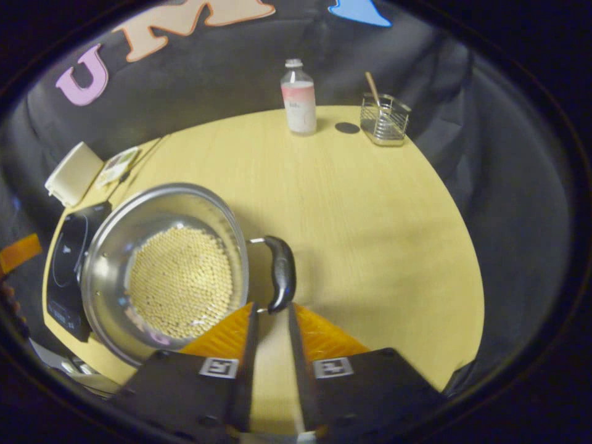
Going by depth from the camera, is the point at [164, 317] the nearer one relative to the point at [291, 81]? Yes.
Going by depth from the camera, is the point at [321, 206] the nearer one relative to the point at [227, 354]? No.
Going by depth from the camera, is the point at [235, 213] the nearer one relative to the point at [380, 246]? No.
i need the depth for the point at [147, 353]
(Unit: meters) Approx. 0.149 m.
Distance, the point at [164, 317] to the point at [291, 81] (meters)? Approx. 0.482 m.
Estimate how far the point at [380, 246] lies from the point at [235, 213] in the physical scene. (Unit: meters) Approx. 0.214 m.
